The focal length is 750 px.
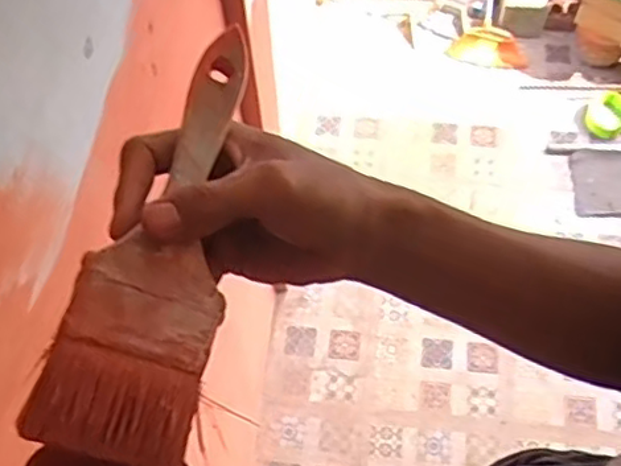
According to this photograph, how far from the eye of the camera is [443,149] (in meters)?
2.92

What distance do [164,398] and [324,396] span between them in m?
2.28

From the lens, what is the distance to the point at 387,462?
2.44 meters

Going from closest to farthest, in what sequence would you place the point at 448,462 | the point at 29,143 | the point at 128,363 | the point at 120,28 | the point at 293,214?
1. the point at 128,363
2. the point at 293,214
3. the point at 29,143
4. the point at 120,28
5. the point at 448,462

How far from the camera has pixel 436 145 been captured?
2919 mm

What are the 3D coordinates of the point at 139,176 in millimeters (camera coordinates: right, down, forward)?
(-77, -26, 338)

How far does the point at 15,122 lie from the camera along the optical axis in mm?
716

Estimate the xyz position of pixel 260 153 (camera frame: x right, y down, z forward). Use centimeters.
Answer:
(-2.3, -3.7, 35.2)

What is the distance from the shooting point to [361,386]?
2556 millimetres

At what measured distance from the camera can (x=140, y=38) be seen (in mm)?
1068

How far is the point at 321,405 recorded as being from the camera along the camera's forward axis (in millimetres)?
2523

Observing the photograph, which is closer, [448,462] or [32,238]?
[32,238]

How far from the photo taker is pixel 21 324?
0.74 metres

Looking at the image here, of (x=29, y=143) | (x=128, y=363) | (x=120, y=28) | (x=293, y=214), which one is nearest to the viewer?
(x=128, y=363)

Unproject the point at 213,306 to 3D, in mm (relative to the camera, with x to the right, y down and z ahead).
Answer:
(-42, 32, 325)

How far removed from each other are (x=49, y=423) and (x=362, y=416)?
230.5cm

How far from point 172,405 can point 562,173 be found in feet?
8.94

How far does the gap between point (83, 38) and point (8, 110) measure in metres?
0.20

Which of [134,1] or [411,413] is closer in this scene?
[134,1]

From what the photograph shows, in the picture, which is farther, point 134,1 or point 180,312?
point 134,1

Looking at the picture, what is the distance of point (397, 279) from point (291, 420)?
2.20 m

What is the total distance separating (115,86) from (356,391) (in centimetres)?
174.8

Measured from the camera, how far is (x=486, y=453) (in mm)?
2473
